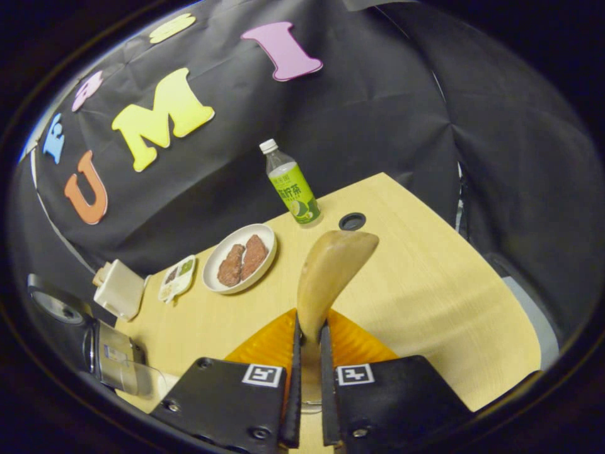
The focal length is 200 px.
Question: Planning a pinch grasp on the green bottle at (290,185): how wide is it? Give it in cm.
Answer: 6.4 cm or so.

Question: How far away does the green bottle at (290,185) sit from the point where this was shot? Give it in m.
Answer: That's 0.373 m.

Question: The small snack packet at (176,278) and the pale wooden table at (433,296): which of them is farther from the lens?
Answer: The small snack packet is more distant.

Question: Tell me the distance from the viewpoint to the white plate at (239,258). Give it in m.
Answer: I'd estimate 0.438 m.

